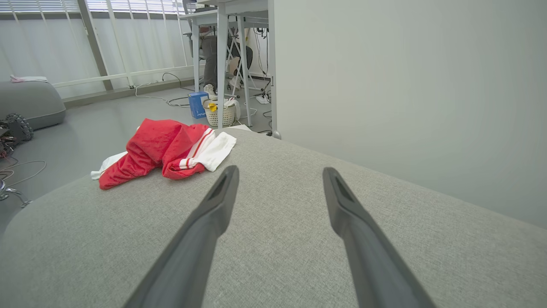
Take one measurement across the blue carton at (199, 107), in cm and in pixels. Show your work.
Actual size ~ 19.2 cm
Edges: (197, 92), (201, 117)
Size in the image = sqrt((201 - 197)**2 + (117 - 92)**2) = 25 px
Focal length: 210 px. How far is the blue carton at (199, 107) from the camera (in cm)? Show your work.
Distance = focal length * actual size / size in the image = 210 * 19.2 / 25 = 161.3 cm
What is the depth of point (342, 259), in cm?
20.7
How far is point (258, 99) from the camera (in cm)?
195.3
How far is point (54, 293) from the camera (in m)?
0.199
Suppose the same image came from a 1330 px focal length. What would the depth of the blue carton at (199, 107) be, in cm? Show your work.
Distance = focal length * actual size / size in the image = 1330 * 19.2 / 25 = 1021.4 cm
